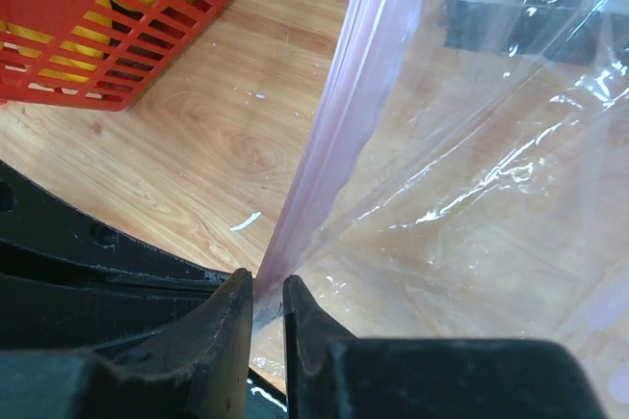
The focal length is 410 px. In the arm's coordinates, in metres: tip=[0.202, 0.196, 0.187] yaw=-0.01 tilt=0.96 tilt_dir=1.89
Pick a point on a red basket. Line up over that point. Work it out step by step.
Red basket: at (76, 53)
Going straight down, the gripper lands at: (270, 278)
Gap right in the picture ≈ -0.203 m
Gap up in the picture ≈ 0.153 m
Picture right, in the arm's axes = (cos(yaw), sin(yaw)) = (cos(-0.01), sin(-0.01)) = (1.000, -0.010)
Picture up, in the arm's axes = (-sin(yaw), cos(yaw)) = (0.010, 1.000)
Move = gap right · picture right + gap up · picture up = -0.203 · (1.000, -0.010) + 0.153 · (0.010, 1.000) = (-0.201, 0.155) m
Target = tip + move = (0.202, 0.196) + (-0.201, 0.155) = (0.001, 0.351) m
Length of the move = √((-0.201)² + 0.155²) = 0.254 m
Lined up already (within 0.02 m)? 0.254 ≥ 0.02, so no
